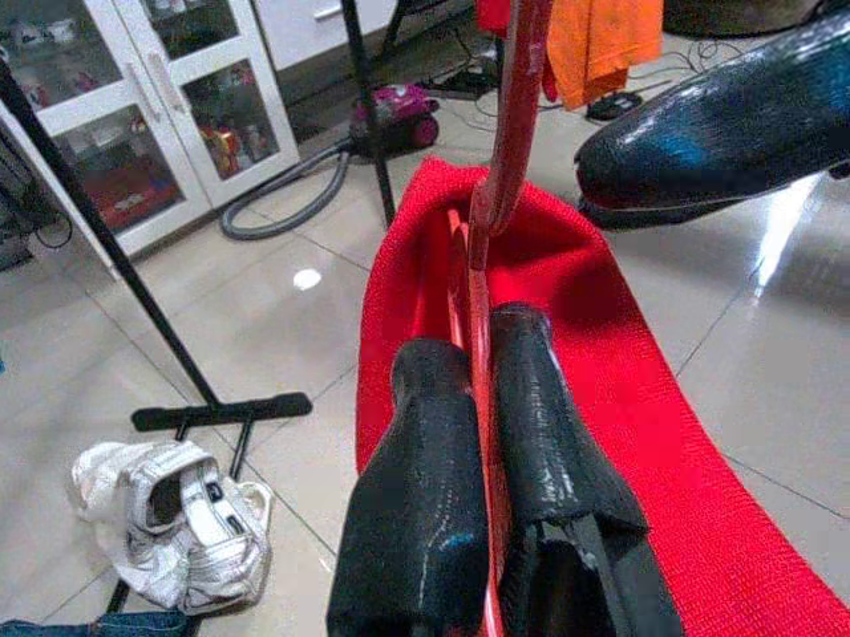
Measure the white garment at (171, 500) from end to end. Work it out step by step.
Actual span ≈ 25.1 cm
Edges: (171, 442), (171, 607)
Span in pixels = 607 - 442 = 165 px
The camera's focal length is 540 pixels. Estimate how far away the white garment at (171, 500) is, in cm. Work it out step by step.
Distance = focal length × actual span / span in pixels = 540 × 25.1 / 165 = 82.1 cm
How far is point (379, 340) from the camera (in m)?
0.138
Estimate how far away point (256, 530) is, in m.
0.874
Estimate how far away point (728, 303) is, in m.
1.167
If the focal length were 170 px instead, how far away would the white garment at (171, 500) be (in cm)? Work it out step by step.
Distance = focal length × actual span / span in pixels = 170 × 25.1 / 165 = 25.9 cm
